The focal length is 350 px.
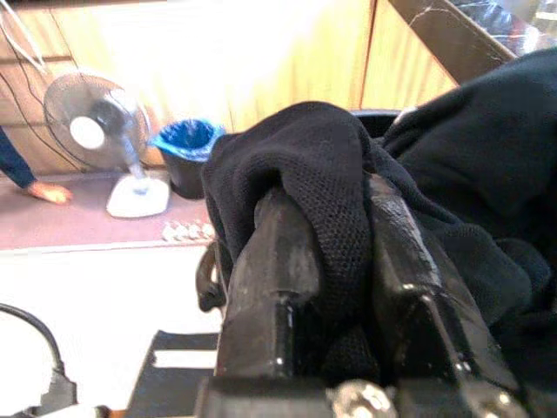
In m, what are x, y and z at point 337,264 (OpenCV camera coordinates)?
(0.010, 0.010, 0.061)

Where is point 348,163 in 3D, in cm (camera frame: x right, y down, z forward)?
(1.5, -0.9, 7.5)

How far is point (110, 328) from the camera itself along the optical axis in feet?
3.11

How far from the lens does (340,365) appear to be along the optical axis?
64mm

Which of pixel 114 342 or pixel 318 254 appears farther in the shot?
pixel 114 342

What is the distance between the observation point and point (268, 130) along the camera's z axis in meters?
0.10

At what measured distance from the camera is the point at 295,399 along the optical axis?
2.36 inches

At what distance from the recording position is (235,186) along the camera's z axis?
0.09 meters

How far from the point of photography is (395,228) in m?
0.06

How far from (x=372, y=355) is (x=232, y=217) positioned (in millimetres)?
51

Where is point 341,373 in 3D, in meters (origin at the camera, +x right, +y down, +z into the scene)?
(0.011, 0.030, 0.063)

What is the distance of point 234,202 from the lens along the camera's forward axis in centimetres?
9.5

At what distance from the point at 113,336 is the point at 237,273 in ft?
3.38

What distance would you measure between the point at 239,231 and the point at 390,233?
46 millimetres

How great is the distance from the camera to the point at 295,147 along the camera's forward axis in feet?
0.26

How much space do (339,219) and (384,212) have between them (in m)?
0.01

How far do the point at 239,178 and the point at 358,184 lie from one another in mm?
32

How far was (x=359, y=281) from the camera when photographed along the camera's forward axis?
0.06m
